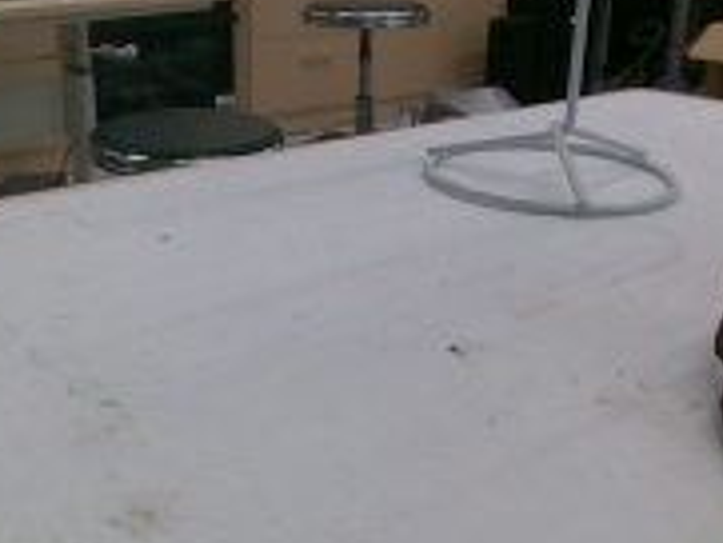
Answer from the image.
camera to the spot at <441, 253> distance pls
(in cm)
Roughly 38.6 centimeters from the viewpoint.

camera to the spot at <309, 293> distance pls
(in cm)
Roughly 34.1 centimeters from the viewpoint.

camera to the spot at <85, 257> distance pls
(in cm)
Roughly 36.7 centimeters from the viewpoint.

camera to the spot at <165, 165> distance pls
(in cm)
Roughly 127.9 centimeters from the viewpoint.

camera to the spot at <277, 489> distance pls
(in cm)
Roughly 22.5 centimeters from the viewpoint.

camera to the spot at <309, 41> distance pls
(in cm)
Roughly 270.1 centimeters from the viewpoint.

